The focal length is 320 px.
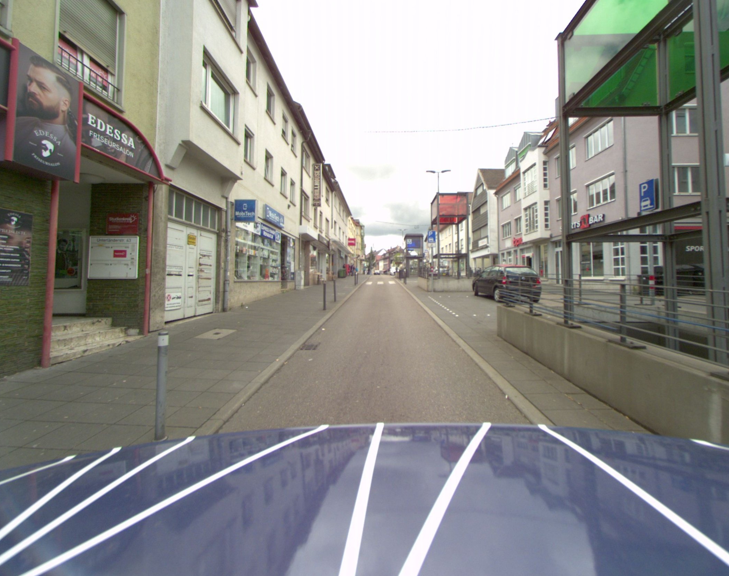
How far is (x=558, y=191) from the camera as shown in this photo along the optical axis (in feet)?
69.2

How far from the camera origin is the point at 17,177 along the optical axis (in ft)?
12.8

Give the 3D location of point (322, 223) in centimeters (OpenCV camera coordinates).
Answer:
(-326, -519, 2542)

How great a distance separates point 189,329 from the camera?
7.72m

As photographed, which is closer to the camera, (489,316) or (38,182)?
(38,182)

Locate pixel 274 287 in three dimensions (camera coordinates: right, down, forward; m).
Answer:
(-3.88, -0.05, 14.02)

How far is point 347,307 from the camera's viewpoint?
12.7 meters

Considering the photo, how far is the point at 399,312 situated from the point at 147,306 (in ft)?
22.2

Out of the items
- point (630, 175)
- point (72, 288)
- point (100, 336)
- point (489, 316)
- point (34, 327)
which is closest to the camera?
point (34, 327)

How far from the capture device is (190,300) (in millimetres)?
8270

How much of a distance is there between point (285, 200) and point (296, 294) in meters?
4.69

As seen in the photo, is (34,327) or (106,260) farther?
(106,260)

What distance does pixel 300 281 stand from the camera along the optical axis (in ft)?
57.5

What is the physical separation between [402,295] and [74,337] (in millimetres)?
12246

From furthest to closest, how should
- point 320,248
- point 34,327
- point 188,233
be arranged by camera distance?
point 320,248
point 188,233
point 34,327

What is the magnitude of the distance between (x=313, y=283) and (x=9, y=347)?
18.0 metres

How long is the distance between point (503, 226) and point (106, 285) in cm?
3247

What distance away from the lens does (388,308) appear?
11788 millimetres

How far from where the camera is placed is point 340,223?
3597 cm

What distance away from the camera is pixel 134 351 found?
599cm

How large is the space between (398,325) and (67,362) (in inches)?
249

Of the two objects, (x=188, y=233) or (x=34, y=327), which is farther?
(x=188, y=233)

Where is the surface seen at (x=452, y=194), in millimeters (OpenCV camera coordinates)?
(5090, -5331, 17459)
